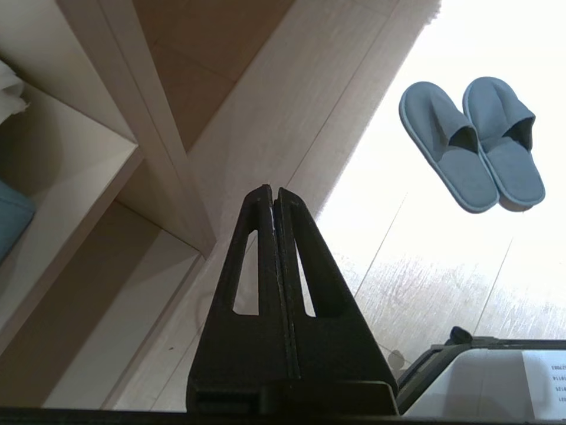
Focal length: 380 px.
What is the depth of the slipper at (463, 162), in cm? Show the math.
Actual size ≈ 27.1 cm
Endpoints: (409, 87), (494, 204)
Apparent size = √((494 − 409)² + (204 − 87)²) = 145 px
Distance from the camera = focal length × actual size ÷ apparent size = 380 × 27.1 ÷ 145 = 71.0 cm
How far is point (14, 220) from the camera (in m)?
0.24
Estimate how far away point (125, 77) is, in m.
0.22
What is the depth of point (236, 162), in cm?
72.7
